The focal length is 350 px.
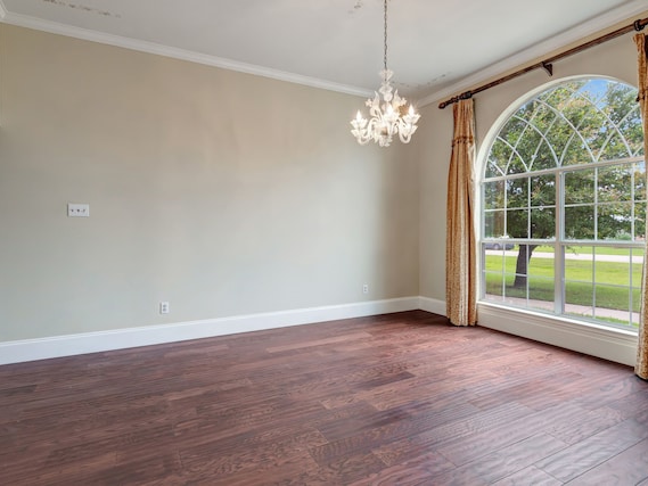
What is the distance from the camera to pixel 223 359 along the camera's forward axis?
3310mm

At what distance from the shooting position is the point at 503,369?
3164 millimetres

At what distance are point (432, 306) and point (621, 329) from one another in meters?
2.24

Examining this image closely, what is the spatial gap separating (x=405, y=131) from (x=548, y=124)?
212cm

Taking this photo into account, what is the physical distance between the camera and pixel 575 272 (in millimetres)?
3758

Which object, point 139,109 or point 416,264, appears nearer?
point 139,109

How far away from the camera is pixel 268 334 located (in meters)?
4.11

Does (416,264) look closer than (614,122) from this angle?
No

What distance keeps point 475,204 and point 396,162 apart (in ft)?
4.32

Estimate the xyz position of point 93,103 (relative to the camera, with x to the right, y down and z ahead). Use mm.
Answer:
(-2299, -1397, 3366)

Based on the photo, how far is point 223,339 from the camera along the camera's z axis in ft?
12.7

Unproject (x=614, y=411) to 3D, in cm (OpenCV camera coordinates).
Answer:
(196, 114, 244)

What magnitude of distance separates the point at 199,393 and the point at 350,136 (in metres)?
3.68

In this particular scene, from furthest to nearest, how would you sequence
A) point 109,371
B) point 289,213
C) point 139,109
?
point 289,213
point 139,109
point 109,371

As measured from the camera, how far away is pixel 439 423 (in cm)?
225

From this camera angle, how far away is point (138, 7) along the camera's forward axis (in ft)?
9.66

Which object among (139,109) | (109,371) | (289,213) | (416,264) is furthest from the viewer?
(416,264)

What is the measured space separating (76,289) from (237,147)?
2262 mm

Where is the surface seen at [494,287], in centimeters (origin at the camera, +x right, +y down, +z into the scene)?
(220, 57, 459)

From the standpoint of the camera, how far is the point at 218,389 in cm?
267

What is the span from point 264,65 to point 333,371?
3.50 meters

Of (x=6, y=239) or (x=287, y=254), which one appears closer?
(x=6, y=239)

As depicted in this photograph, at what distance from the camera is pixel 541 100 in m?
4.03
